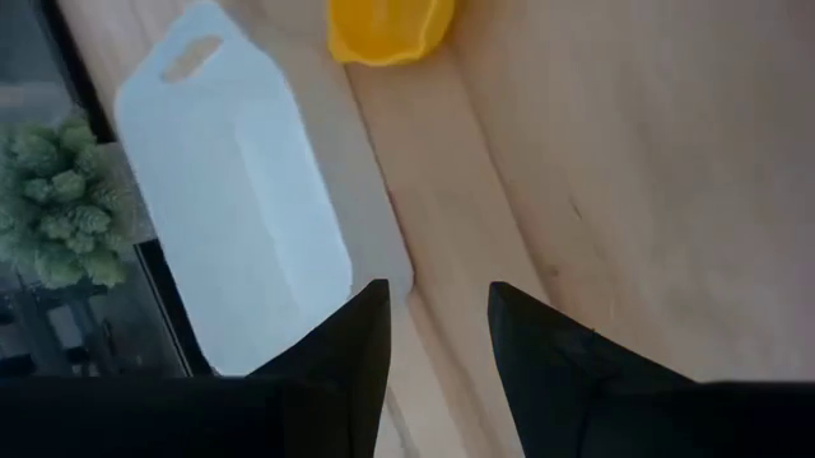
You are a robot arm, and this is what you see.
Q: Tell me how to nudge the arm so it's aiming right at the yellow cup. In meters, please. Leave out the unit. Use signs: + is right and down.
A: [-0.023, -0.081]
Q: What's the approach distance from the fingertips to the yellow cup (meters)? Leave out the unit.
A: 0.140
